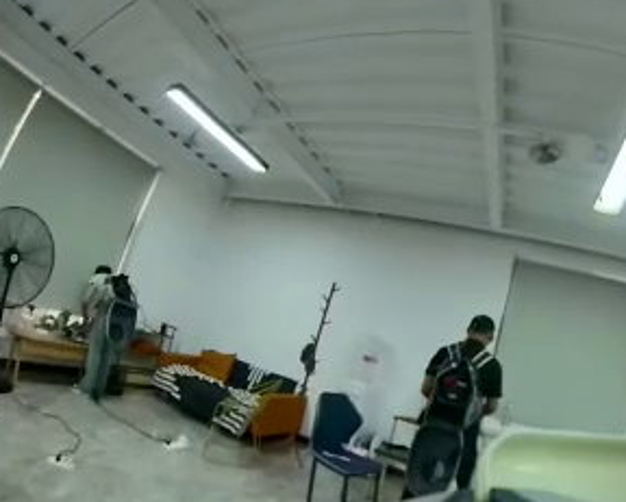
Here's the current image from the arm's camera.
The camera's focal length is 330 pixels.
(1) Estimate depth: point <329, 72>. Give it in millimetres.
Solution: 2340 mm
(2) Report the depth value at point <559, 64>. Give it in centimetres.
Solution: 137.5 cm
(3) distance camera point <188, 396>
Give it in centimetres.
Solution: 340.7 cm
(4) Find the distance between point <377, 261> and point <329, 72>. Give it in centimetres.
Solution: 197.3 cm
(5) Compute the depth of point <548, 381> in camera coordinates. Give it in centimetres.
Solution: 233.3 cm
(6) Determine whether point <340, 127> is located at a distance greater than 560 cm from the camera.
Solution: nope
